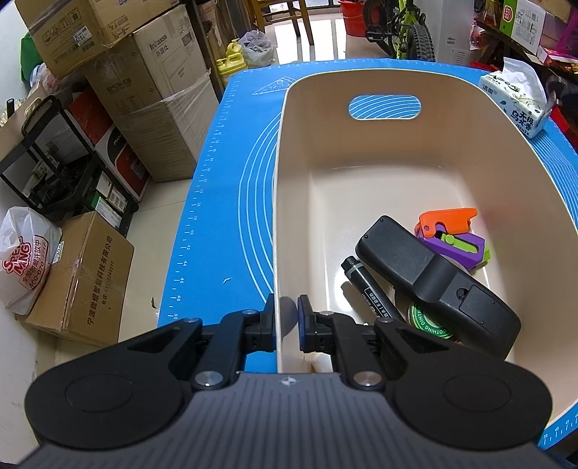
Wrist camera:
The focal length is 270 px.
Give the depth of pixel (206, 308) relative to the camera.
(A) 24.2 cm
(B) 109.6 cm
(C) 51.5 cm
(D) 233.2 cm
A
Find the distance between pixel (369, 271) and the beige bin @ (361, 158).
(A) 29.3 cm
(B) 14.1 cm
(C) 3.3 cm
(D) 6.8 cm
B
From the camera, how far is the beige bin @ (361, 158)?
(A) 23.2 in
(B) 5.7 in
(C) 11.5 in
C
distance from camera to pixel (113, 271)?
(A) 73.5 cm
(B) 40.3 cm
A
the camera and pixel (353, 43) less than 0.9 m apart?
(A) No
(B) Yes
A
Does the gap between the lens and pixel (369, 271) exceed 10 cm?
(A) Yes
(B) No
A
